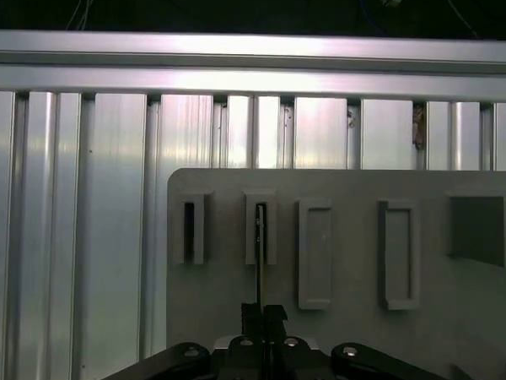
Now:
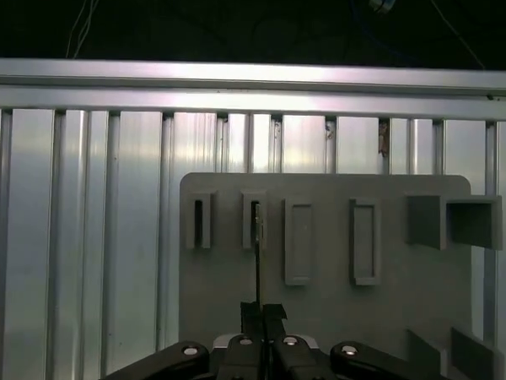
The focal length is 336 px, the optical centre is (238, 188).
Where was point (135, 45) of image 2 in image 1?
hidden
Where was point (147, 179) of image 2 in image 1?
[128, 176]
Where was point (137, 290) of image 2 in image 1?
[116, 313]
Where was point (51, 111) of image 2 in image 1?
[11, 94]
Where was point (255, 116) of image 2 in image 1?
[260, 99]
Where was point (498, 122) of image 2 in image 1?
out of view
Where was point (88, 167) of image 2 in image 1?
[56, 161]
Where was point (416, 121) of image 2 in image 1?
[459, 104]
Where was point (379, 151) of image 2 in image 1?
[413, 142]
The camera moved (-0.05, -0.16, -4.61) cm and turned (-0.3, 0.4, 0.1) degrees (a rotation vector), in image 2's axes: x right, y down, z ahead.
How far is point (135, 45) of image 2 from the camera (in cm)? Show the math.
Same point in image 1: hidden, so can't triangulate
Depth ≈ 108.7 cm
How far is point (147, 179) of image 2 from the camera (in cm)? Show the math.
Same point in image 1: (128, 176)
Lens distortion: small
Corrected for the turn = (128, 176) rotated by (0.3, -0.4, -0.1) degrees = (125, 174)
Shift in x = 125 − 147 = -22 px
Pixels from centre = 125 − 238 = -113 px
Depth = (focal length × move right − pixels from centre × move ahead) / shift = (336 × (-0.05) − (-113) × (-4.61)) / (-22) = (-16.8 − 520.93) / (-22) = -537.73 / (-22) = 24.4 cm
